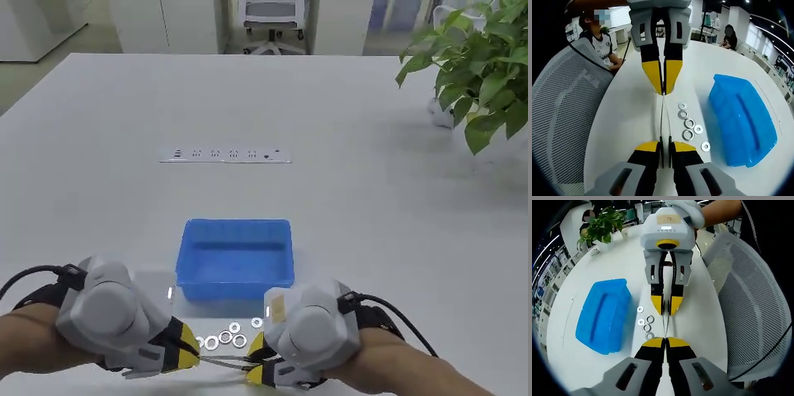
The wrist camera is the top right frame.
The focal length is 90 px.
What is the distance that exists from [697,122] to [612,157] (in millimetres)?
149

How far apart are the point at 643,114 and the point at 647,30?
12.8 centimetres

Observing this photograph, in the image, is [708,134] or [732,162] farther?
[708,134]

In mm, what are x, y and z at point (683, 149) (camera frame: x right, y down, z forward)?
(20, 53, 81)

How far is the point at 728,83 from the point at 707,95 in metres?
0.057

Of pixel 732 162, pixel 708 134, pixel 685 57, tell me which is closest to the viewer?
pixel 732 162

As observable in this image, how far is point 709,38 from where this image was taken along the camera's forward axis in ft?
5.342

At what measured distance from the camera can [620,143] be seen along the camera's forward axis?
0.116m

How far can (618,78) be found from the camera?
0.726 ft

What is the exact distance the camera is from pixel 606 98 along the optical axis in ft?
0.577

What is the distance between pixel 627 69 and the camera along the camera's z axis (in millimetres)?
255

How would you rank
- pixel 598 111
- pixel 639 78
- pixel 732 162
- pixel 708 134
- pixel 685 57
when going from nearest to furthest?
pixel 732 162 < pixel 708 134 < pixel 598 111 < pixel 639 78 < pixel 685 57

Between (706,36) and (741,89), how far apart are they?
2.176 meters

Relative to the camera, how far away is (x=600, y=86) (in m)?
0.194

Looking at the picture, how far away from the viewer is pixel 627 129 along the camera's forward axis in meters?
0.133

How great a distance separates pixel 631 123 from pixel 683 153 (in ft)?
0.319

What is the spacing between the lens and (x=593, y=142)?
4.32 inches

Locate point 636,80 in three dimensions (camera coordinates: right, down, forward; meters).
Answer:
(-0.064, -0.042, 0.214)

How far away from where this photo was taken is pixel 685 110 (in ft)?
0.519

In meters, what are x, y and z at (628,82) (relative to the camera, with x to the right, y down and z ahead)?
(-0.085, -0.040, 0.212)

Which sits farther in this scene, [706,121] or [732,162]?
[706,121]

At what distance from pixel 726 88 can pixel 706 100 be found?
0.056 metres

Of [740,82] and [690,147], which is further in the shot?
[740,82]
